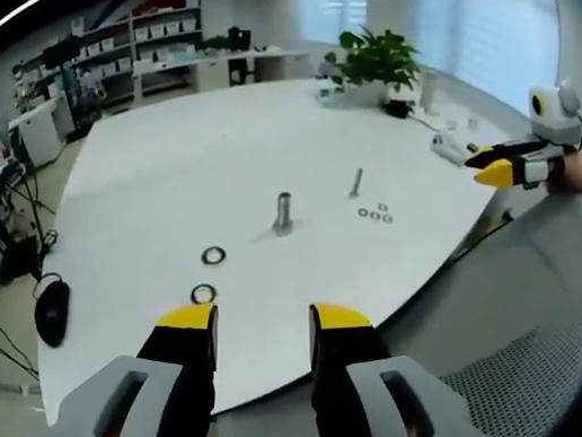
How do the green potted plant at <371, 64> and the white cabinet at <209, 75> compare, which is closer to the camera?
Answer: Of the green potted plant at <371, 64> and the white cabinet at <209, 75>, the camera is closer to the green potted plant.
